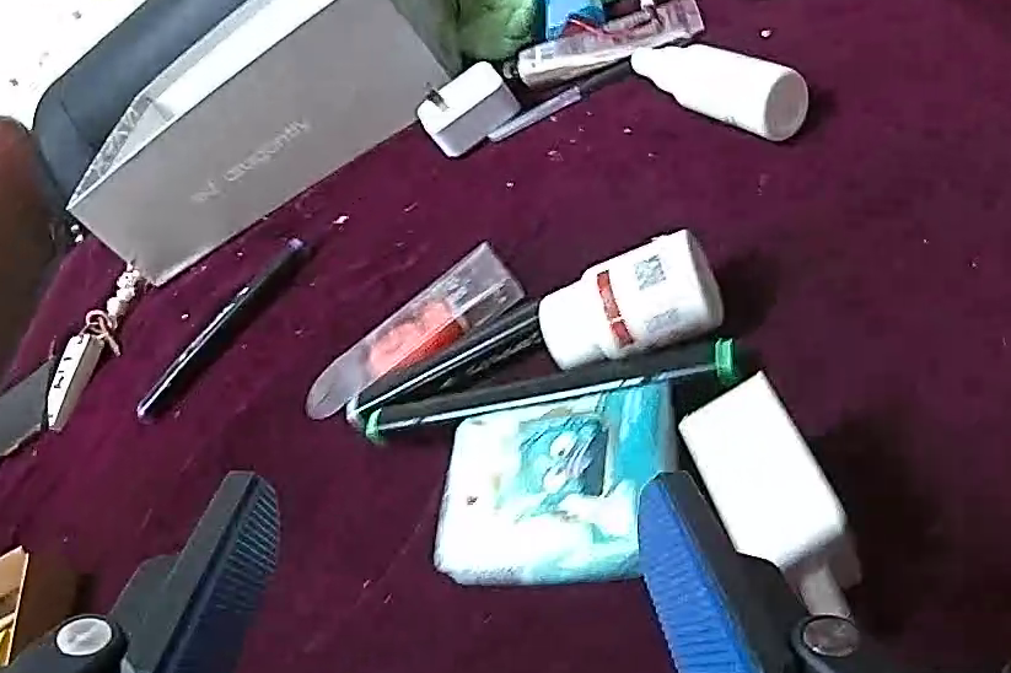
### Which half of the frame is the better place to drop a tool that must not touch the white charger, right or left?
left

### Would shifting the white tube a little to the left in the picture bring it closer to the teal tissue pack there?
yes

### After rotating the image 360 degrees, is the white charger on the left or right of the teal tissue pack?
right

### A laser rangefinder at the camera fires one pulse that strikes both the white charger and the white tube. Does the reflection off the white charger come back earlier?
yes

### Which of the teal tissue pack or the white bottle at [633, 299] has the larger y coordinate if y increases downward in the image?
the teal tissue pack

